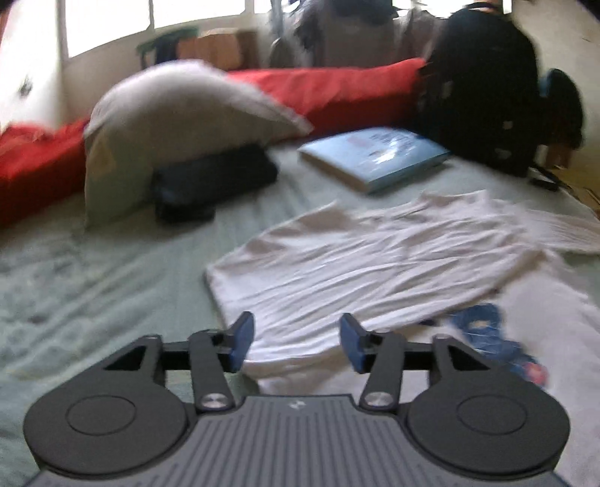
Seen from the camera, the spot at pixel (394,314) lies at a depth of 0.233 m.
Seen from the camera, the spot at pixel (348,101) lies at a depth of 0.618 m.
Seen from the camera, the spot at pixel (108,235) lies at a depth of 0.354 m.
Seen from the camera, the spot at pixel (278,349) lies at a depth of 0.205 m.
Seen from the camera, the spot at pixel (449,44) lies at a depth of 0.446 m.
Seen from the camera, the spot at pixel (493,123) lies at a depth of 0.485 m.
